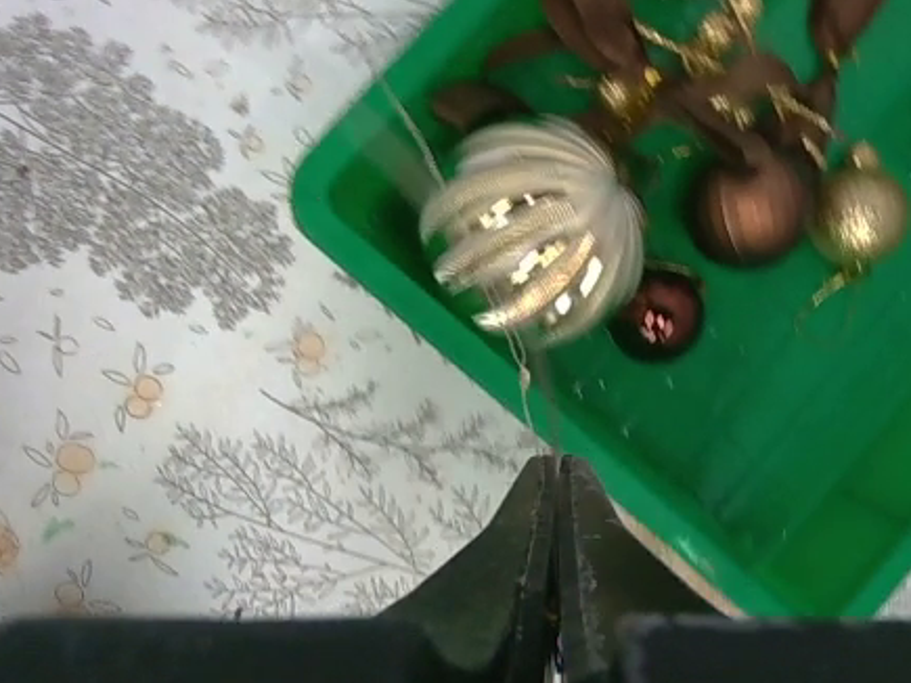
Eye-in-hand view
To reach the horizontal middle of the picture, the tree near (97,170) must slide right.
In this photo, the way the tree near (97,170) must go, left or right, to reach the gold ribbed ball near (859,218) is right.
